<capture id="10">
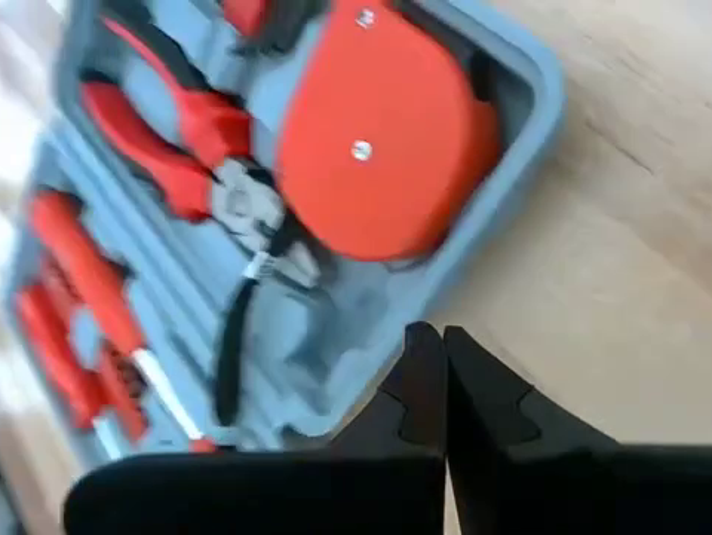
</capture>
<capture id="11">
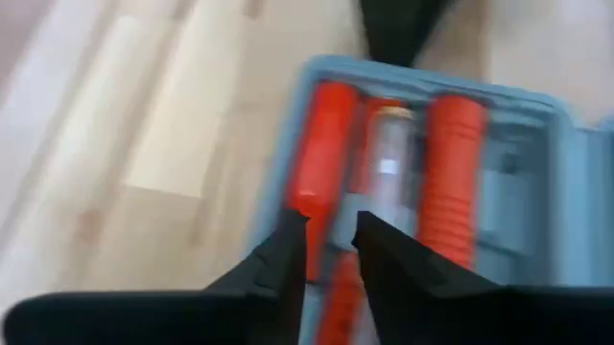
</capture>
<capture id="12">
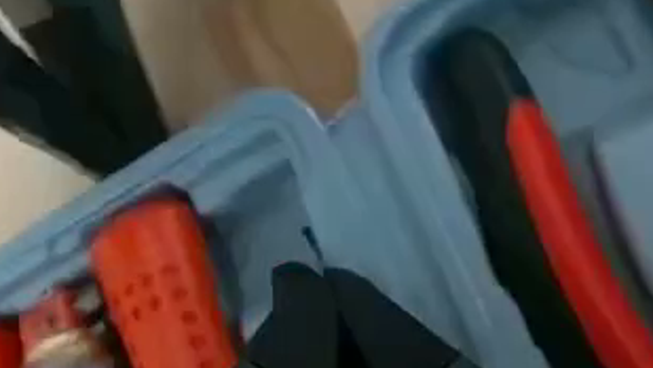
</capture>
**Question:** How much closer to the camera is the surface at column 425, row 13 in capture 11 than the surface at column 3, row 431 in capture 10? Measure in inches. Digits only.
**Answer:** 9.2

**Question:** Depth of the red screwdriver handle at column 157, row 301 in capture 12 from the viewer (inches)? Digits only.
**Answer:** 4.9

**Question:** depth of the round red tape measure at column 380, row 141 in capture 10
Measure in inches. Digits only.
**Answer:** 4.6

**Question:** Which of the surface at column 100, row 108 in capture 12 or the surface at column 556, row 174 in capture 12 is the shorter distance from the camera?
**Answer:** surface at column 556, row 174 in capture 12

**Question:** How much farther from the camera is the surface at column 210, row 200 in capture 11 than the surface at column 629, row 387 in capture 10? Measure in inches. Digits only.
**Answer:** 1.7

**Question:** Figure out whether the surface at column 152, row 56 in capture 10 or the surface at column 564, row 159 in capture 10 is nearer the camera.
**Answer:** surface at column 564, row 159 in capture 10

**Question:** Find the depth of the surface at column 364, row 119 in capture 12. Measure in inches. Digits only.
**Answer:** 4.7

